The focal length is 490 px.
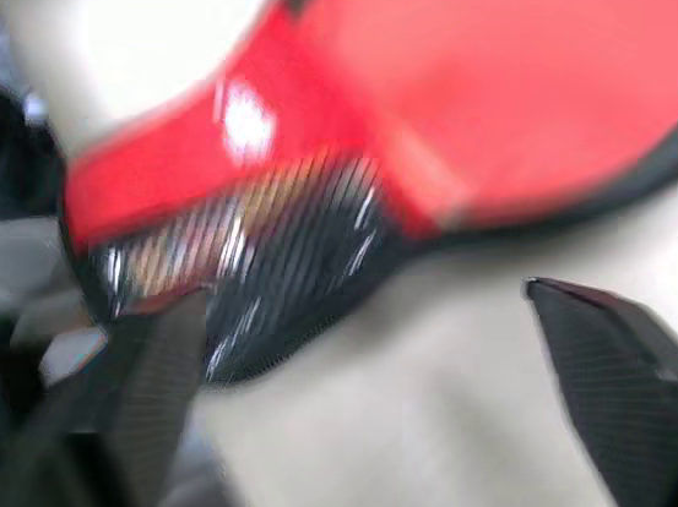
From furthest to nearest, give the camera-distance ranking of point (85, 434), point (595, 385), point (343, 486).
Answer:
1. point (343, 486)
2. point (595, 385)
3. point (85, 434)

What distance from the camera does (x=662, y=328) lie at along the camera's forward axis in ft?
0.251

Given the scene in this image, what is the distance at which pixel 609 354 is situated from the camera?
0.079 m

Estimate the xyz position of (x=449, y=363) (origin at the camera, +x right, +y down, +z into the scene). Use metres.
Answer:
(0.038, 0.038, 0.169)

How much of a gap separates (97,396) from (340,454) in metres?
0.120

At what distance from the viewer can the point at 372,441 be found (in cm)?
16.6

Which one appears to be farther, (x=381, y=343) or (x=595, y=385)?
(x=381, y=343)

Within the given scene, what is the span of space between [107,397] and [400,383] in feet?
0.404

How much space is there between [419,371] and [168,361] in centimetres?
11.0

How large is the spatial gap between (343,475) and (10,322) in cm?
31.9

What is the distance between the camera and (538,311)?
0.344ft

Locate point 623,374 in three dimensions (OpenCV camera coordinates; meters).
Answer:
(0.044, 0.019, 0.075)

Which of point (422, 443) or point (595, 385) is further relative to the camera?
point (422, 443)

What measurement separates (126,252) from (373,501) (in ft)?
0.406

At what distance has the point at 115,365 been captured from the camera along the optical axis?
0.219 ft

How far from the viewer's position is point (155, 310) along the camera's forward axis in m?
0.081

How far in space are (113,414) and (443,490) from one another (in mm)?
128

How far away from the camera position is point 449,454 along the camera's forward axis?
160 millimetres

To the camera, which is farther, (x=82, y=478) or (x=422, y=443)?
(x=422, y=443)

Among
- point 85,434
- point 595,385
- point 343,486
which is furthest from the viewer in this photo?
point 343,486

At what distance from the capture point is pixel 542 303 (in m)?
0.103

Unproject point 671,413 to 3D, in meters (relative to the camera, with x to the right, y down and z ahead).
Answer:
(0.044, 0.021, 0.065)

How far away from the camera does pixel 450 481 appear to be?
157 mm
